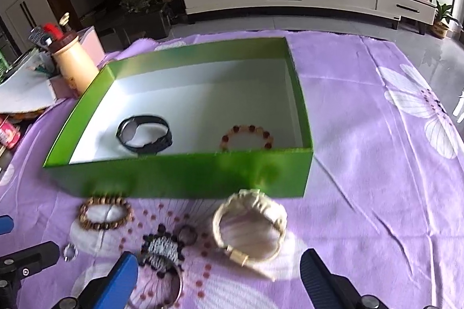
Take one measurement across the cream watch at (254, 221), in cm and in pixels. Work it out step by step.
True size: about 5.8 cm
Edge pixels: (230, 258), (269, 198)
Apparent size = sqrt((269 - 230)^2 + (258 - 198)^2) = 72 px
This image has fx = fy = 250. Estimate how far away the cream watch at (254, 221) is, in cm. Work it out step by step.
Depth = focal length * true size / apparent size = 250 * 5.8 / 72 = 20.1 cm
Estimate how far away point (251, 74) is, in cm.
32.9
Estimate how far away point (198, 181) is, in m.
0.218
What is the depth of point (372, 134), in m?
0.258
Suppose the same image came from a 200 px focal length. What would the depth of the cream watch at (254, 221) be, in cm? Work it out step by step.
Depth = focal length * true size / apparent size = 200 * 5.8 / 72 = 16.1 cm
